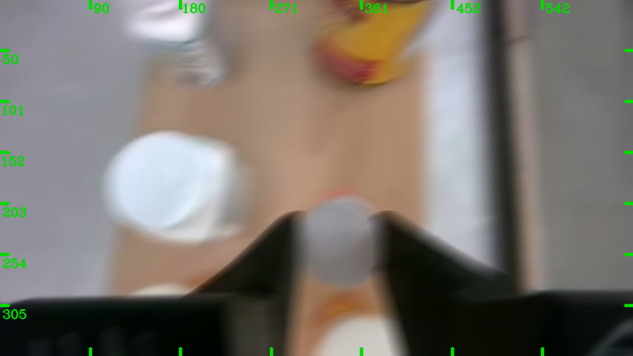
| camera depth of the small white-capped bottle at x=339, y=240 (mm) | 97 |
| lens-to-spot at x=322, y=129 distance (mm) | 224 |
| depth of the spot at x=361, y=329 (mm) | 135 |
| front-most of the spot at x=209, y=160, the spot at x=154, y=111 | spot at x=209, y=160 |
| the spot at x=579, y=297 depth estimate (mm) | 36 |
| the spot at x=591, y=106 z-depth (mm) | 395 |
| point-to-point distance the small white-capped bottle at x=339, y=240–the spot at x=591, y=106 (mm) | 461 |
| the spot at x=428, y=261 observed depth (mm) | 71 |
